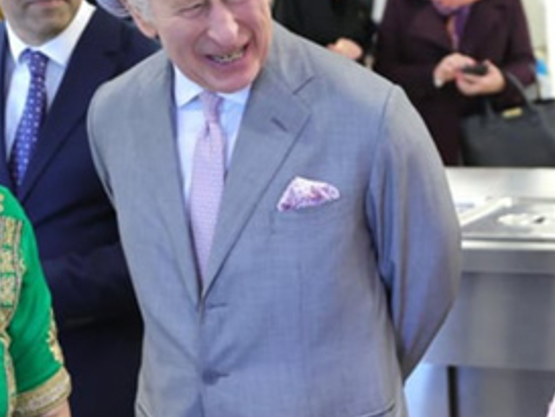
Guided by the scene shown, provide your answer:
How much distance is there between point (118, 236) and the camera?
8.47 feet

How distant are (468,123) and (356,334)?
8.88 feet

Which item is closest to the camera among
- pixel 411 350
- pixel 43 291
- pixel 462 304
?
pixel 43 291

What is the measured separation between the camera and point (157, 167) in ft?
7.22

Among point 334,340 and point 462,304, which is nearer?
point 334,340

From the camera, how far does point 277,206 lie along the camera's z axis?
6.87 ft

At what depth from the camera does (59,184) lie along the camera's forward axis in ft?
8.39

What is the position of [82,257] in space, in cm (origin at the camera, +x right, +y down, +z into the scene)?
(-31, 8, 251)

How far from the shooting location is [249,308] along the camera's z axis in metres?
2.10

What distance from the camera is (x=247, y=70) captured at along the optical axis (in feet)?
6.92

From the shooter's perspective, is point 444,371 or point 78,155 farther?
point 444,371

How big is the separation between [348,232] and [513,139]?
2660 mm

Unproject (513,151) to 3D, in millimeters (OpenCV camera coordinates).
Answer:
(704, -170, 4685)

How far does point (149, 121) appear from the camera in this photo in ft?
7.33

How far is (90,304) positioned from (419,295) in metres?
0.58

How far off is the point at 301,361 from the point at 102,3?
24.2 inches

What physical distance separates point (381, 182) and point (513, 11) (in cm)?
317

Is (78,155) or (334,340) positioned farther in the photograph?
(78,155)

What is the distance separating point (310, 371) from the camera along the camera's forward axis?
2104 mm

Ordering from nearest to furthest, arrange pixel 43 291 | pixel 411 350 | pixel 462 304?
1. pixel 43 291
2. pixel 411 350
3. pixel 462 304

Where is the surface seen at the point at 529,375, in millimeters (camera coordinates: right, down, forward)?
(548, 362, 3401)

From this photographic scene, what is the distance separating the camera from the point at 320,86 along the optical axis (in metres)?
2.15

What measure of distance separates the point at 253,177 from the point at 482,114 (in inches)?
111
